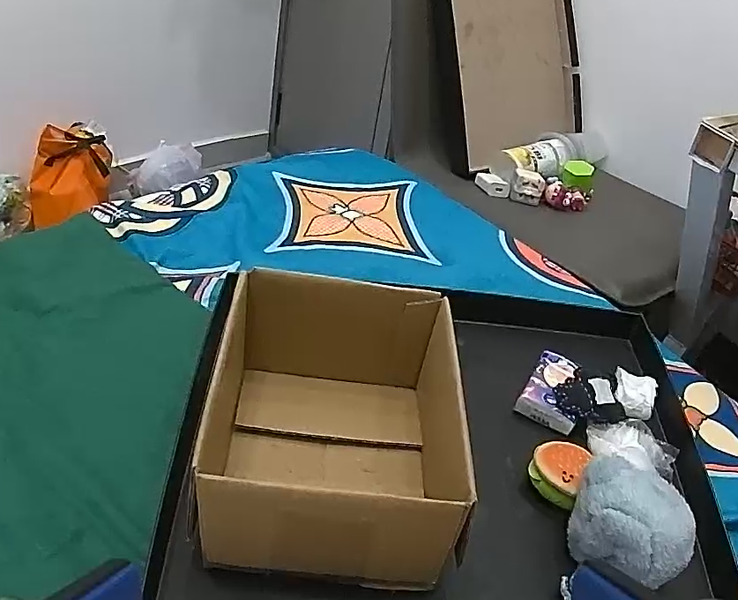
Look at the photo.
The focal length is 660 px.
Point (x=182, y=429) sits 44 centimeters from the camera.
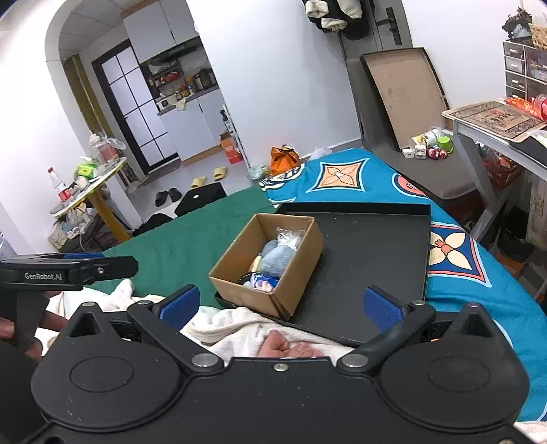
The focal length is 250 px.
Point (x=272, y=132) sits 175 centimeters from the camera.
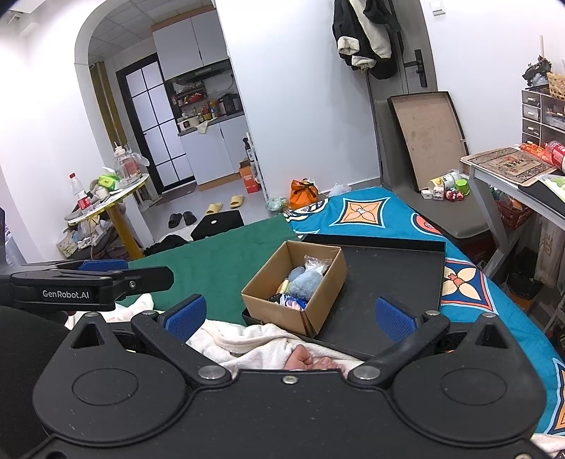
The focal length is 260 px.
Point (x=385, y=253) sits 66 centimeters from the camera.
